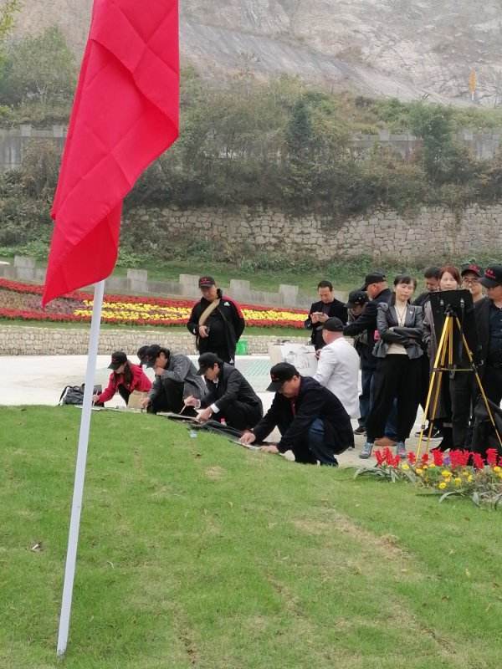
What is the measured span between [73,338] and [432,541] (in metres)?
15.2

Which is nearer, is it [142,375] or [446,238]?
[142,375]

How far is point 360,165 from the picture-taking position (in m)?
43.7

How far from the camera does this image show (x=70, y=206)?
4.29 metres

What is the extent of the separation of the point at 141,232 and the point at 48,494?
35.9 m

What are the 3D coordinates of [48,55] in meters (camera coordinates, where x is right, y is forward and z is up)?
(-10.48, 55.78, 14.41)

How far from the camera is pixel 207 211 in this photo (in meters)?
42.8

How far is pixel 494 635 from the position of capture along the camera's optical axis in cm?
467

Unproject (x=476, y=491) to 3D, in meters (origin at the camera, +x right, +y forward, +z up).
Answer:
(1.41, 6.75, -0.98)

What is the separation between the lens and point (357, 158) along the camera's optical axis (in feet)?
145

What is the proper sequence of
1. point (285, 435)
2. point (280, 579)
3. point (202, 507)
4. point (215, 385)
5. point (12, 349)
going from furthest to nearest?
point (12, 349) > point (215, 385) > point (285, 435) > point (202, 507) > point (280, 579)

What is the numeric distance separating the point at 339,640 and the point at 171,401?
5.51 m

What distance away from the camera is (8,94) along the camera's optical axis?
5269 centimetres

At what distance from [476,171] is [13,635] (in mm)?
41850

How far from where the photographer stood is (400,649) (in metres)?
4.53

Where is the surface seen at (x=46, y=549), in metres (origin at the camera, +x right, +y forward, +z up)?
(-1.03, 5.42, -1.08)

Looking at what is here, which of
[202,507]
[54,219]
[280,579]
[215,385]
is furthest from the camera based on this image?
[215,385]

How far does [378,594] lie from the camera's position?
4.99 meters

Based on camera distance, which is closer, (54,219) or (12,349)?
(54,219)

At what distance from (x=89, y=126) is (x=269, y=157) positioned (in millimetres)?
39557

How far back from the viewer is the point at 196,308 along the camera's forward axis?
1127cm

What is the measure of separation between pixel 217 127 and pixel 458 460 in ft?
121

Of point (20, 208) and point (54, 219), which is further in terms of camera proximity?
point (20, 208)
